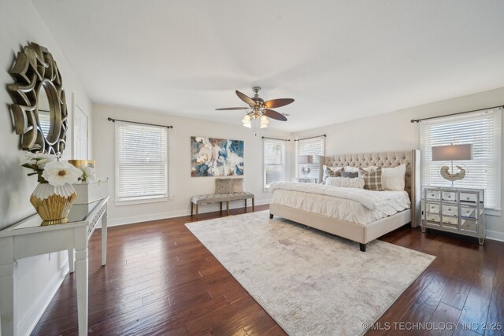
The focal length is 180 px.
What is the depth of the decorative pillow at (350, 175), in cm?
404.1
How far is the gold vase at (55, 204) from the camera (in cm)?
115.7
